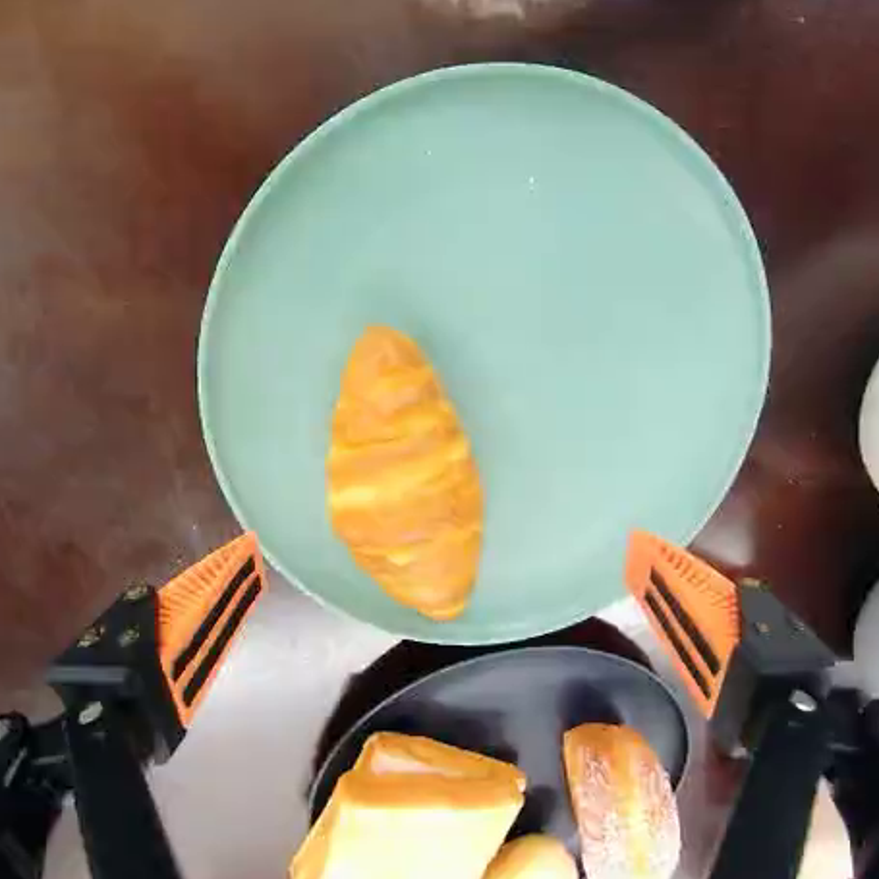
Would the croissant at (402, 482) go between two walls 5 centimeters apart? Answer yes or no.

No

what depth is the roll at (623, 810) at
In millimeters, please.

Approximately 264 millimeters.

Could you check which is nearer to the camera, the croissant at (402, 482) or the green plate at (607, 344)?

Should be the croissant.

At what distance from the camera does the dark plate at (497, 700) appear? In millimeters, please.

It's about 288 millimeters away.

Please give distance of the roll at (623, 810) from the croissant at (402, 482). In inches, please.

Estimated: 9.5 inches.

